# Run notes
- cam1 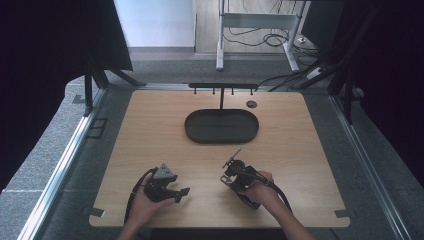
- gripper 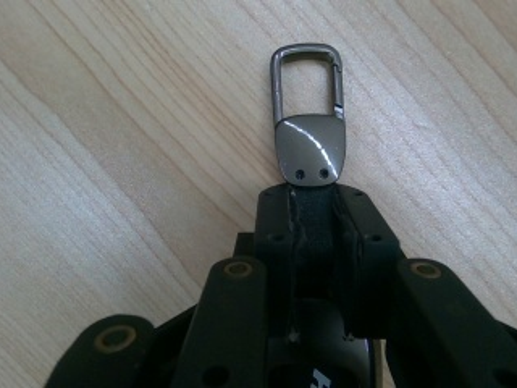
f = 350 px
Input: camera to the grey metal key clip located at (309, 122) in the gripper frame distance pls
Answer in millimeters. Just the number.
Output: 85
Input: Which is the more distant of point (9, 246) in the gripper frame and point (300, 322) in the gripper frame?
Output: point (9, 246) in the gripper frame
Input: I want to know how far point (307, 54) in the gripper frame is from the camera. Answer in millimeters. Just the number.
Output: 105
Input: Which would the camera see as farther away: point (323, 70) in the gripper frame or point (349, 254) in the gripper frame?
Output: point (323, 70) in the gripper frame
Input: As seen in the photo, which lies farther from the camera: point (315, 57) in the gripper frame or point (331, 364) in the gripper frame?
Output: point (315, 57) in the gripper frame
